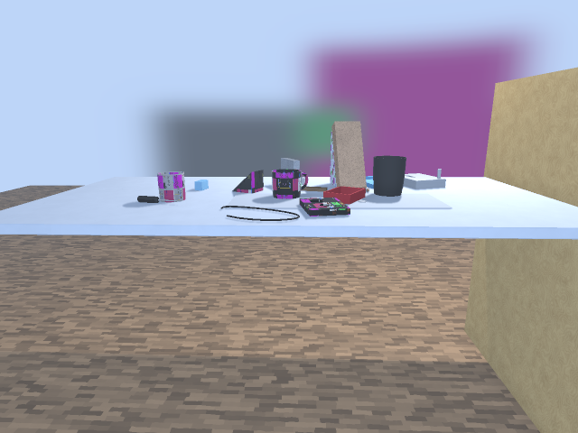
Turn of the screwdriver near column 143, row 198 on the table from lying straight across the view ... 15°
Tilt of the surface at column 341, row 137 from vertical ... 25°
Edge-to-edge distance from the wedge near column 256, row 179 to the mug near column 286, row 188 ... 8 cm
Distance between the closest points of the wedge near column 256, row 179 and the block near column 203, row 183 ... 11 cm
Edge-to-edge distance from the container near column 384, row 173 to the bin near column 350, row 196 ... 5 cm
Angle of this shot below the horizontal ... 15°
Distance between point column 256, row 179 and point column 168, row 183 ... 29 cm
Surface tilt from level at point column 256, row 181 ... 90°
